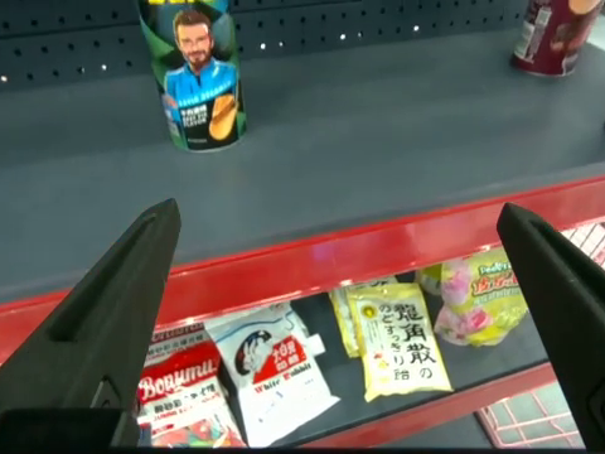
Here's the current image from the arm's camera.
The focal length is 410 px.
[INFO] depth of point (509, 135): 0.362 metres
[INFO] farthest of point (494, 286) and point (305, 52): point (494, 286)
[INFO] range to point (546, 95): 0.418 metres
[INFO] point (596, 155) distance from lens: 0.334 metres
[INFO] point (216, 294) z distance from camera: 0.272 metres
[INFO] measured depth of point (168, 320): 0.269 metres
